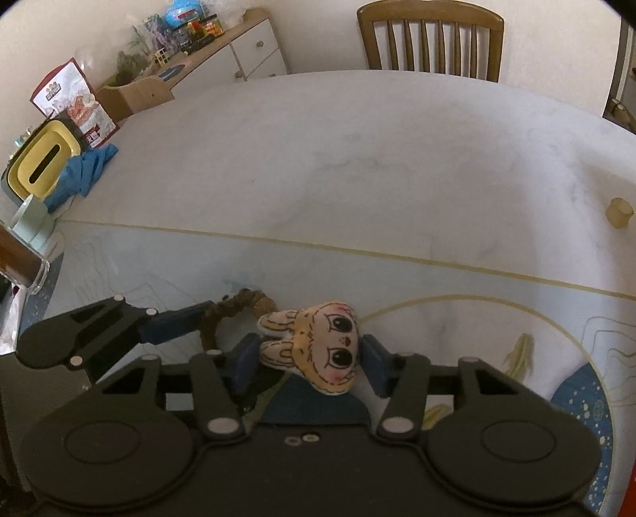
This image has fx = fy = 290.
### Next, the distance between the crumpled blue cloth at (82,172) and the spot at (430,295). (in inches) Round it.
About 22 in apart.

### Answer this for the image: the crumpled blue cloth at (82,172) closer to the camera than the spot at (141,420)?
No

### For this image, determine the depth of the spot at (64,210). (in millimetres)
The camera is 401 mm from the spot at (64,210).

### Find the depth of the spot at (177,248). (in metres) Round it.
0.26 m or so.

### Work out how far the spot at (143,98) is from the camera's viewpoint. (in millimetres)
Somewhere near 511 mm.

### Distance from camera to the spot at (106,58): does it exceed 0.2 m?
Yes

